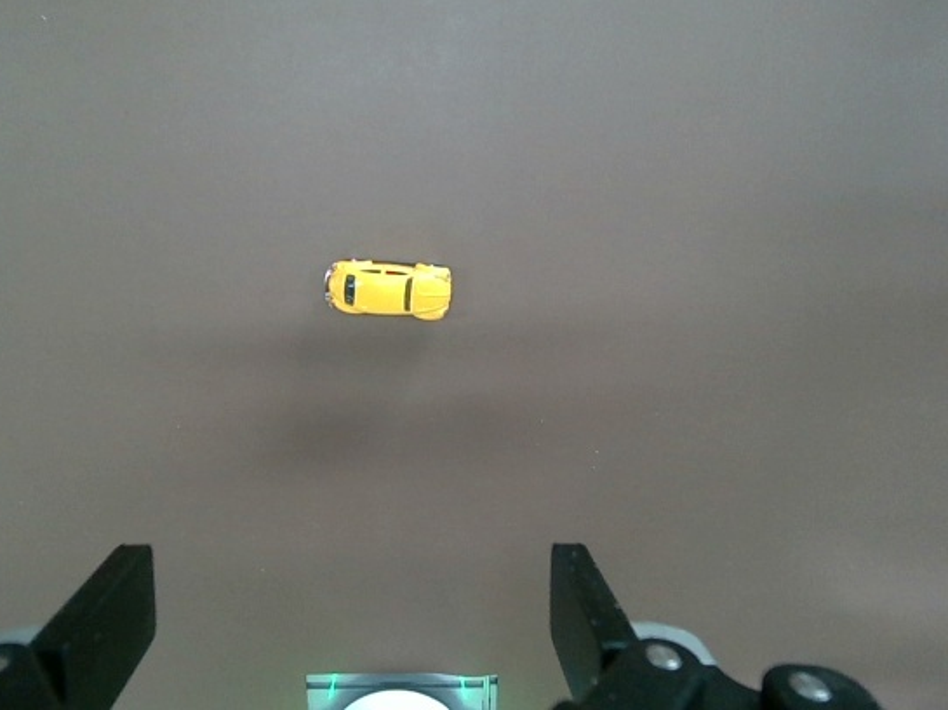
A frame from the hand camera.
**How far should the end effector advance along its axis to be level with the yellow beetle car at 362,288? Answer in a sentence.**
Along the gripper's pointing direction, the yellow beetle car at 362,288 lies ahead of the fingertips by 0.410 meters.

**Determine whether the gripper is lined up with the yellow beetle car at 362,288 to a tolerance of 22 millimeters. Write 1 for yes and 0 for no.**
0

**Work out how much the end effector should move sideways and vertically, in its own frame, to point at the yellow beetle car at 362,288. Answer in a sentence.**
Aligning the claw with the yellow beetle car at 362,288 in the end effector's frame takes 0.019 meters left and 0.037 meters up.

